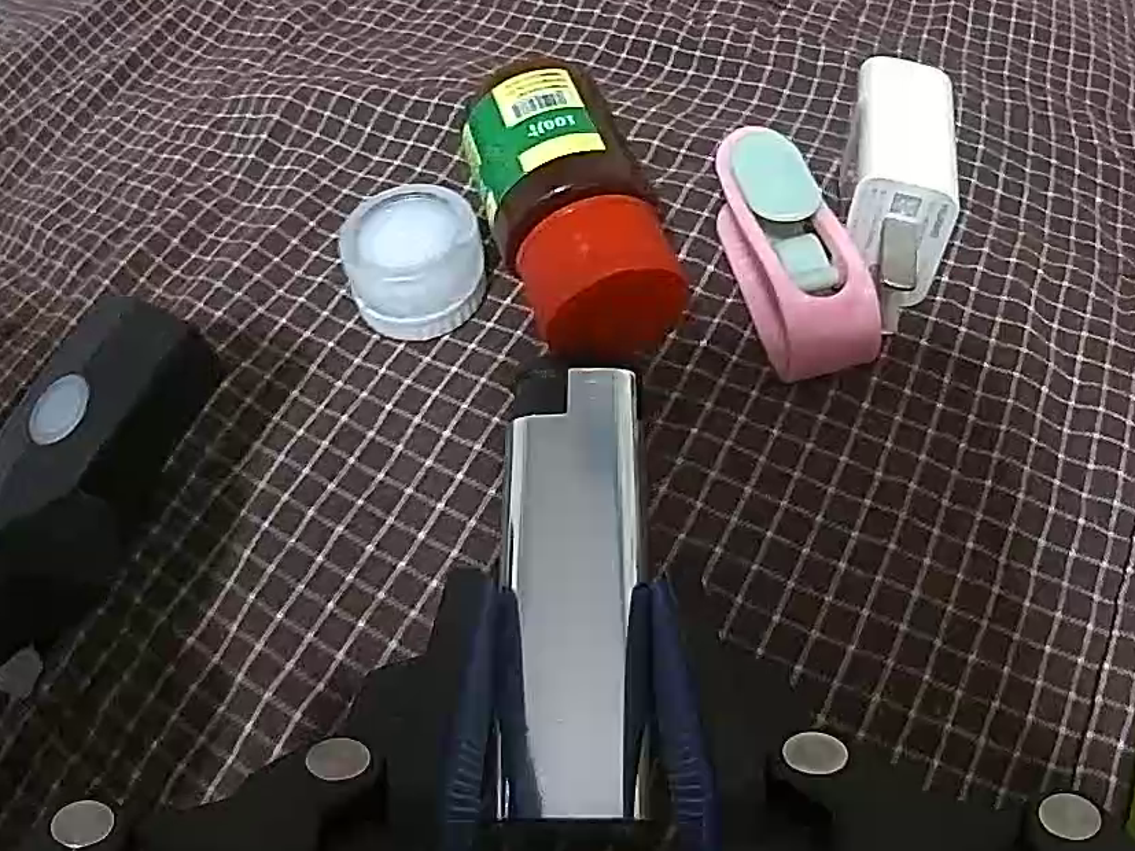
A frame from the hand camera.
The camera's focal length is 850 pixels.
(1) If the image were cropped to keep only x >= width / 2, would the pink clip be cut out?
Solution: no
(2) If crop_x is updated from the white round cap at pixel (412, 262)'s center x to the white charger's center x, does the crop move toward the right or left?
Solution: right
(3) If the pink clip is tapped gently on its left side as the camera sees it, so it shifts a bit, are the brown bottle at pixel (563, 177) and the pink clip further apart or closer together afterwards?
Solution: further apart
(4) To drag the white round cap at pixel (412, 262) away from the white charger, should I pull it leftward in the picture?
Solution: yes
